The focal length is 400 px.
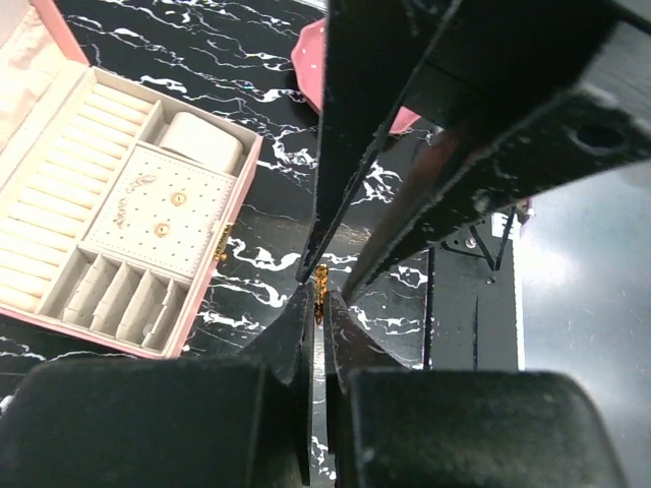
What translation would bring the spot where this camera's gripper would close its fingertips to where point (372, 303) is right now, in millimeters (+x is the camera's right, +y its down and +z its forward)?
(55, 45, 310)

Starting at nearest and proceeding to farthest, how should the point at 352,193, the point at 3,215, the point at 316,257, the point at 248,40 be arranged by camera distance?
the point at 352,193 → the point at 316,257 → the point at 3,215 → the point at 248,40

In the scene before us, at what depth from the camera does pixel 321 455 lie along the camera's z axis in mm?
392

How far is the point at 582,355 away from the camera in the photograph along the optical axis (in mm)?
516

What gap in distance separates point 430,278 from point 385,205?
107 millimetres

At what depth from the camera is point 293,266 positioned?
0.447 m

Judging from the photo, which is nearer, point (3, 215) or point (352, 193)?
point (352, 193)

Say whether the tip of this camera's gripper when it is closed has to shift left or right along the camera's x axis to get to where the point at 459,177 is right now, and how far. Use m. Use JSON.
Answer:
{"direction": "right", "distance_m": 0.034}

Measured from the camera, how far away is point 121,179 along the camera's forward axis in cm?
35.0

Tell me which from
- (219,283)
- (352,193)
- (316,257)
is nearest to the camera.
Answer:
(352,193)

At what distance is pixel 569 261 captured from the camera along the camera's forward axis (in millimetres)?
561

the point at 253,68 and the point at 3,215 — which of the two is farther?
the point at 253,68

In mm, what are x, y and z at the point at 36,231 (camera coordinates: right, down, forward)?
(-240, -14, 324)

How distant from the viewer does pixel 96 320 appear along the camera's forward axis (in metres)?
0.307

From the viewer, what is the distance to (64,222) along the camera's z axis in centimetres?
33.1

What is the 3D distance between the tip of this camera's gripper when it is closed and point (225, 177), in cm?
25.7

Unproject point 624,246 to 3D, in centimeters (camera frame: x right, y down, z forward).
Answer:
(45.5, -0.2, 60.1)

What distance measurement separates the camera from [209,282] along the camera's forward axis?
408 millimetres

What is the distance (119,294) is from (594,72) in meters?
0.350

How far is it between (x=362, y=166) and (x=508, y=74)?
40 mm

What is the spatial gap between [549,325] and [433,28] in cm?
54.8

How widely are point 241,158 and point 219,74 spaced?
16.5 centimetres

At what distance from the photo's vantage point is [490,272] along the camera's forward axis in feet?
1.680

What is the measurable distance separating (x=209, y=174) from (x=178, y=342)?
0.154 meters

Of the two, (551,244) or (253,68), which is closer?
(253,68)

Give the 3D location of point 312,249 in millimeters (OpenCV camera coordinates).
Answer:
(-5, 1, 139)

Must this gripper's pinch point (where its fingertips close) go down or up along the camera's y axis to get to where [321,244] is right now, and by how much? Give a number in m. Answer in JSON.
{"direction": "up", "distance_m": 0.020}
